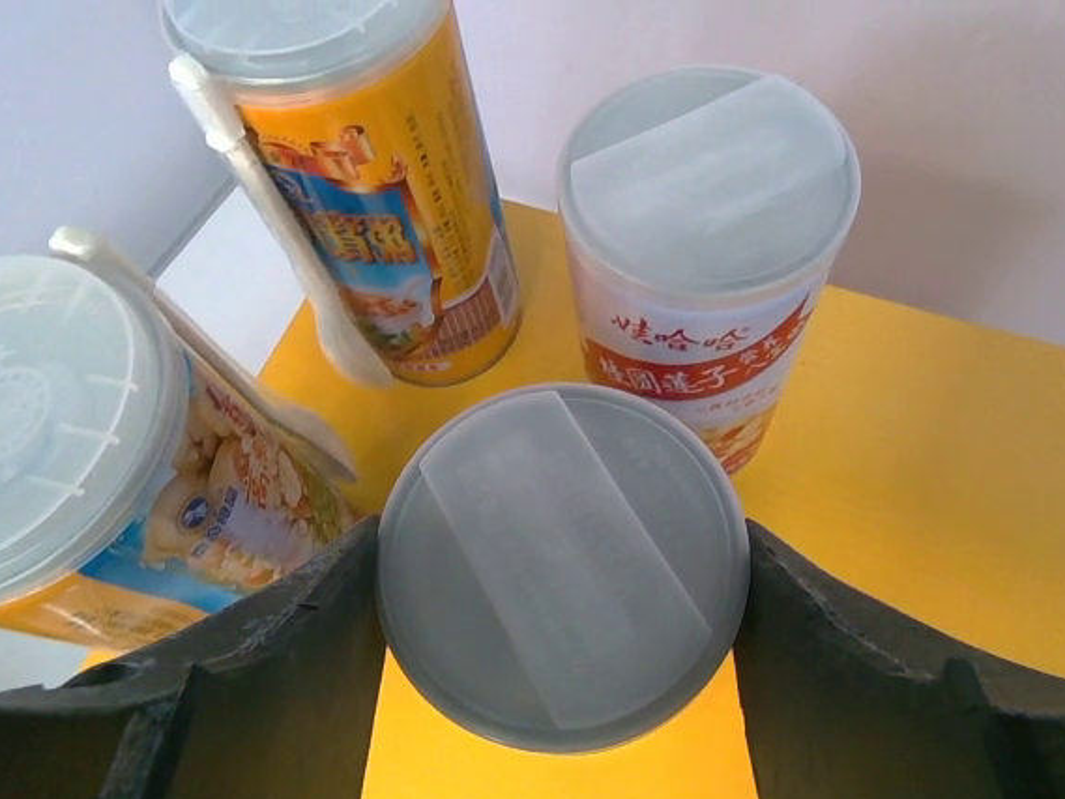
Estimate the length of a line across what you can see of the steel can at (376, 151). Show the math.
True size ≈ 5.7 cm
Edges: (290, 207), (471, 90)
Apparent size = √((471 - 290)² + (207 - 90)²) = 216 px
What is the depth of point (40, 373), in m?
0.124
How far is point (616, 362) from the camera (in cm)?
19.0
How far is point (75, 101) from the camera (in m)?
0.680
